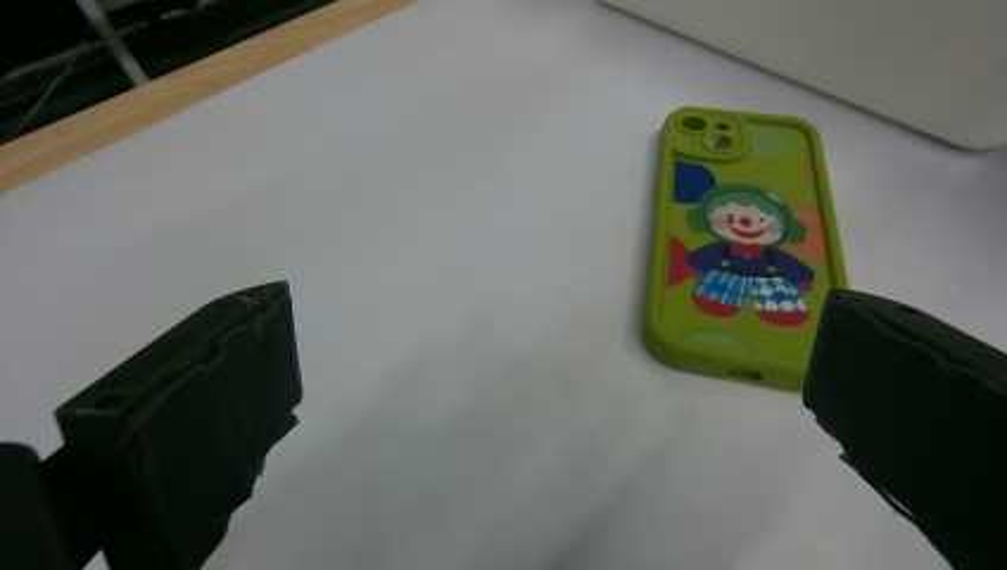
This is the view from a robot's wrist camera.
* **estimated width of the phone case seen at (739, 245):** 3.0 inches
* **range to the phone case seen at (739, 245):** 8.4 inches
